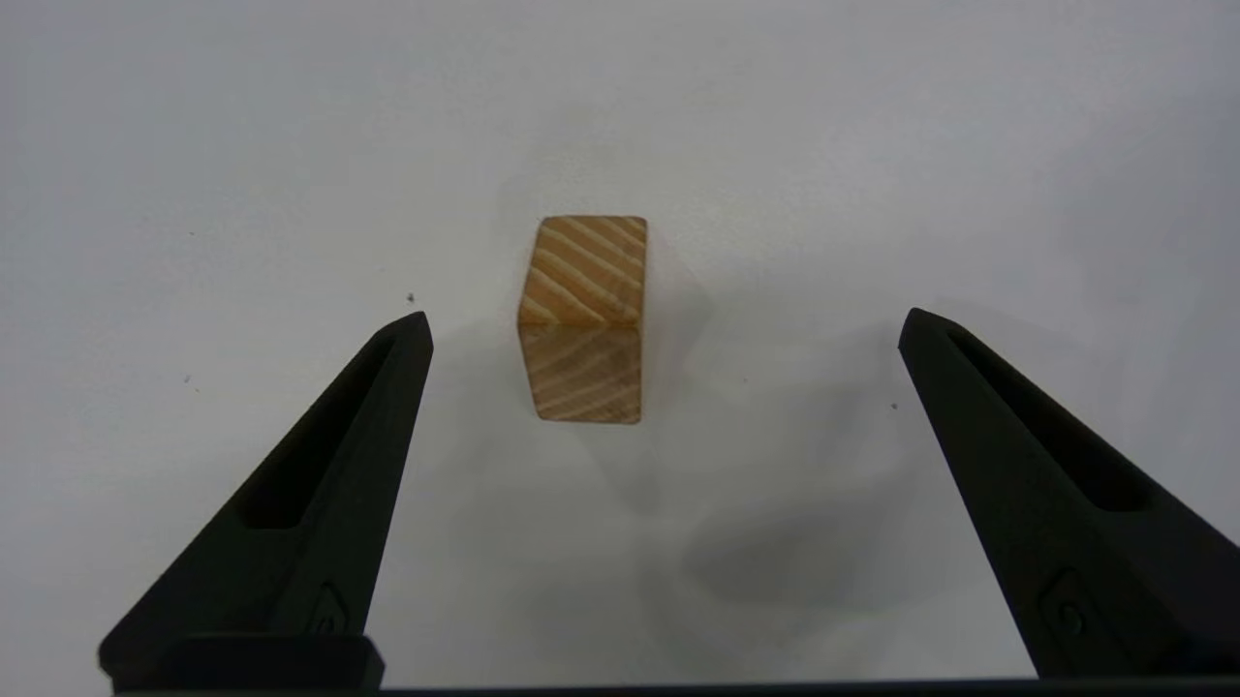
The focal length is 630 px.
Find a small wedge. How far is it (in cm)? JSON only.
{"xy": [585, 318], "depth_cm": 12.4}
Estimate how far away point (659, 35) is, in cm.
14.1
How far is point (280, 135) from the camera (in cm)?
15.0
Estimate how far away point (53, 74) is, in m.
0.153
